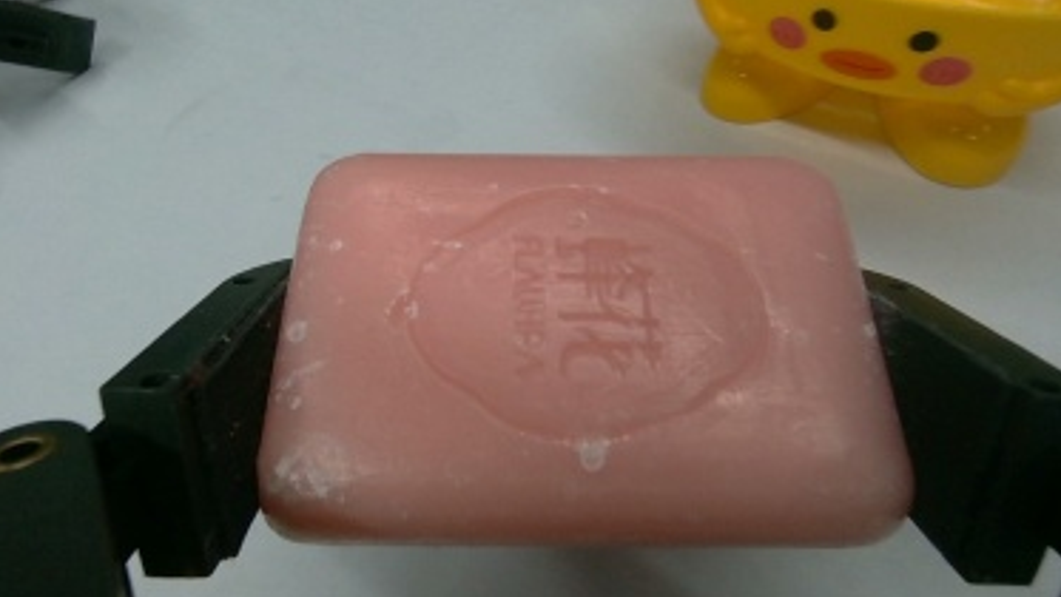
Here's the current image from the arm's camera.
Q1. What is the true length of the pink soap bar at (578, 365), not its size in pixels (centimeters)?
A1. 7 cm.

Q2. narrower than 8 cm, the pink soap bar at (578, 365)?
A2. Yes.

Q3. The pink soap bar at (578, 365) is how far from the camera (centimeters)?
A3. 7 cm.

